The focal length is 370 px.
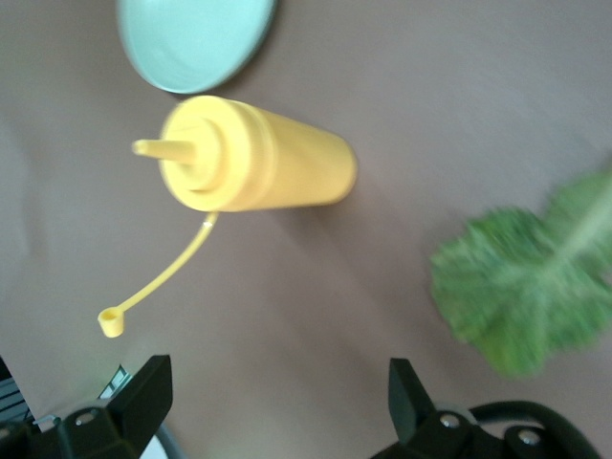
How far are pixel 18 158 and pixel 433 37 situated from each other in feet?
2.063

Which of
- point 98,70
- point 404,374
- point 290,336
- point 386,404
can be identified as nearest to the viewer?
point 404,374

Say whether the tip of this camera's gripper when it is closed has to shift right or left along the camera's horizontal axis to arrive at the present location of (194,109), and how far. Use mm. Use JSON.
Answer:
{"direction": "left", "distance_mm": 49}

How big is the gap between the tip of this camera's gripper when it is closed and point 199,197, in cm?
9.8

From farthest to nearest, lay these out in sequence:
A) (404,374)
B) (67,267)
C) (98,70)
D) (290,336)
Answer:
(67,267)
(98,70)
(290,336)
(404,374)

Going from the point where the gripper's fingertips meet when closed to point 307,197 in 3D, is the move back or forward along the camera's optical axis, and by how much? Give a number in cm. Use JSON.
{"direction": "forward", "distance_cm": 10.8}

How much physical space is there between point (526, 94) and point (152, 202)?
39.8 centimetres

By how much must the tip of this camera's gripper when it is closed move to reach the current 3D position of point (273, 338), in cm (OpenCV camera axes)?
(-2.6, 5.2, 21.9)

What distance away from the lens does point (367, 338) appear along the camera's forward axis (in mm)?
336

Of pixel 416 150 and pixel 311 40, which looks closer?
pixel 416 150

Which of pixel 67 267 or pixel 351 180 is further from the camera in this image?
pixel 67 267

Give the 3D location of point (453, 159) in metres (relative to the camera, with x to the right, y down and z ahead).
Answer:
(0.115, -0.057, 0.292)

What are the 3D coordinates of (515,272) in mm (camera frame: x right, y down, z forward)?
(149, 29, 264)

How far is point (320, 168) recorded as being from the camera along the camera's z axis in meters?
0.266

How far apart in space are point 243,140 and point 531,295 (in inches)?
8.85

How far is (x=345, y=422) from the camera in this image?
35.3 centimetres

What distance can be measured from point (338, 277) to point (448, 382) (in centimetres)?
12.8

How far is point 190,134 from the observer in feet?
0.628

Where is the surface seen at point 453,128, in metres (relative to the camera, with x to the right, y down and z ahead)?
(0.114, -0.081, 0.290)

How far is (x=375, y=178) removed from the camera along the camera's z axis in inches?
12.65

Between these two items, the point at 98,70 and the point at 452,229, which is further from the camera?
the point at 98,70

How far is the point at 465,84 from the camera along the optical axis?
0.928 feet

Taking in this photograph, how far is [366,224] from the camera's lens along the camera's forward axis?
32.8 cm

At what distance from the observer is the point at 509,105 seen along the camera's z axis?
0.889 feet

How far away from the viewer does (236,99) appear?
38.0 cm

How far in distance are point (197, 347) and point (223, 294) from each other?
0.081m

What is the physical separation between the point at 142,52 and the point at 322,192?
291 millimetres
